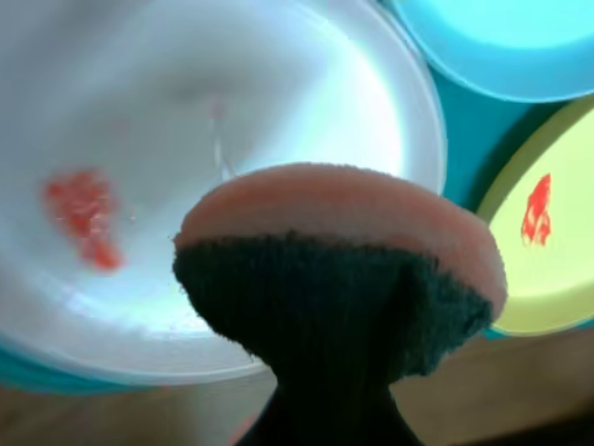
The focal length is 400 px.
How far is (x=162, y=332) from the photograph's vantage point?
203 millimetres

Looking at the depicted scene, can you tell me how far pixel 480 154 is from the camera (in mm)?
185

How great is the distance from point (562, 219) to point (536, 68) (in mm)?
115

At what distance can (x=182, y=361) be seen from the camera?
0.20m

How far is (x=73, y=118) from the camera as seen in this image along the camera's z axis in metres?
0.14

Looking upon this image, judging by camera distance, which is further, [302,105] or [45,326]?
[45,326]

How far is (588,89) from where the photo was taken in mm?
150

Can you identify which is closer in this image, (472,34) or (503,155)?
(472,34)

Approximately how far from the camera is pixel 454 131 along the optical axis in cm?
17.5

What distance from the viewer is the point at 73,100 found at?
0.435ft

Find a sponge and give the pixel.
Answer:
(340, 236)

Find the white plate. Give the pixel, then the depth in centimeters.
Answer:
[279, 87], 14.4 centimeters

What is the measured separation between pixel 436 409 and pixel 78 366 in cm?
29.7

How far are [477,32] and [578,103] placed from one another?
0.216ft

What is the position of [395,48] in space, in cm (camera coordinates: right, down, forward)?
(3.3, -5.7, 13.0)

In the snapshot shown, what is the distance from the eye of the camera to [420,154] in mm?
161

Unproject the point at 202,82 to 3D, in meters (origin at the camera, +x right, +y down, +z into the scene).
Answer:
(-0.031, -0.047, 0.138)

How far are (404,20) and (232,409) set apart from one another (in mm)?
256

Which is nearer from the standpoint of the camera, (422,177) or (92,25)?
(92,25)
